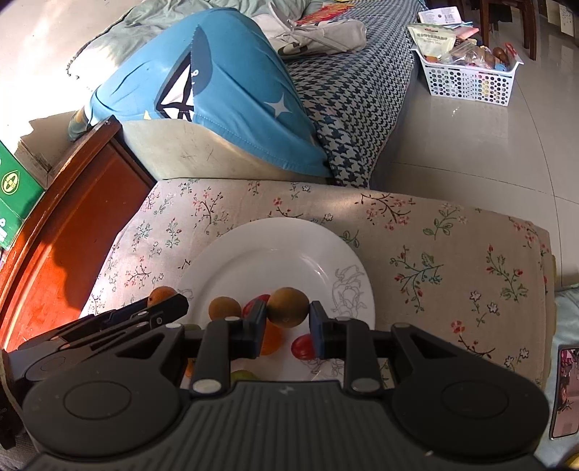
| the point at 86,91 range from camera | 44.9 centimeters |
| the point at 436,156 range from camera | 71.4 centimeters |
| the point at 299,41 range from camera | 37.5 centimeters |
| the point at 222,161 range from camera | 33.3 centimeters |
